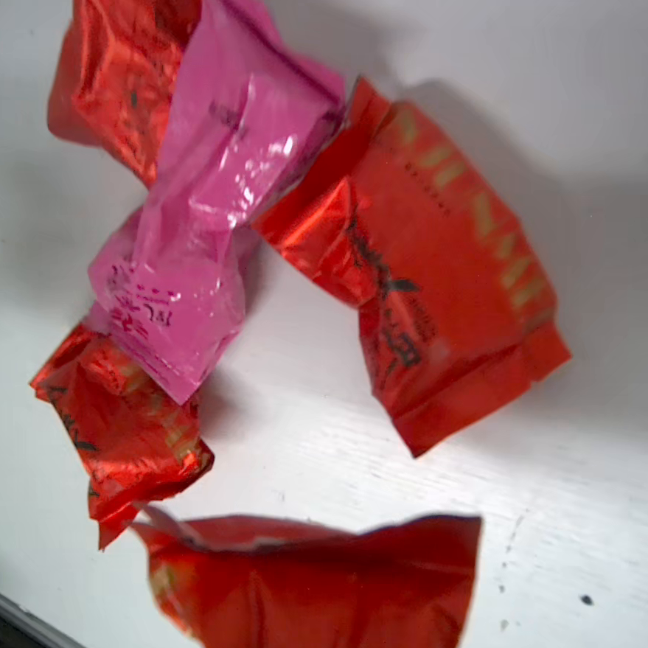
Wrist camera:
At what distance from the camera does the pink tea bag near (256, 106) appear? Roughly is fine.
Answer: 133 millimeters
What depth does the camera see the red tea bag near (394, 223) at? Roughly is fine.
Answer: 127 millimeters
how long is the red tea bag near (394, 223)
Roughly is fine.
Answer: 82 millimeters
